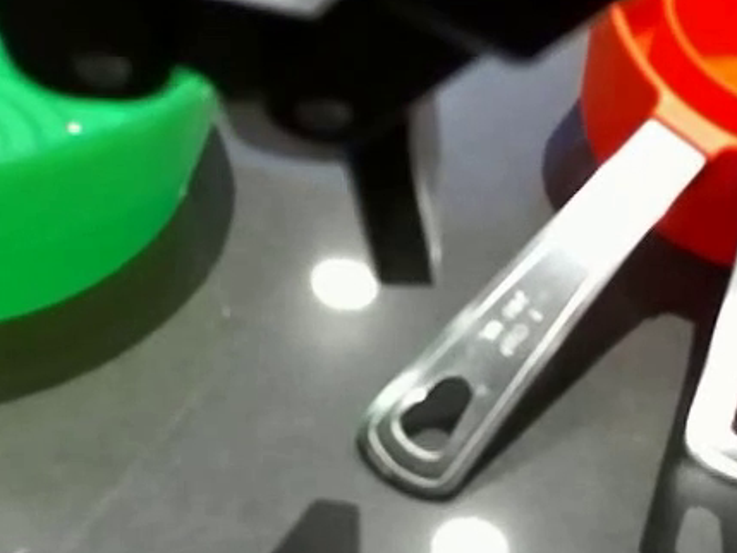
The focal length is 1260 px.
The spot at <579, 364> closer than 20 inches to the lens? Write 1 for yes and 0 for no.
1

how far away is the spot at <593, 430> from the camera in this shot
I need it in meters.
The spot at <593, 430> sits about 0.248 meters away.

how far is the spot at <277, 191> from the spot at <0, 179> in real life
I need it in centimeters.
My estimate is 8.2 centimeters.

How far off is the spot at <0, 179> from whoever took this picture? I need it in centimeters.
Estimated at 21.0 centimeters.

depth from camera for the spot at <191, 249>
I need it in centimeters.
It's roughly 26.8 centimeters from the lens.

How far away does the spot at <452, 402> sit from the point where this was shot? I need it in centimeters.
About 23.7 centimeters.

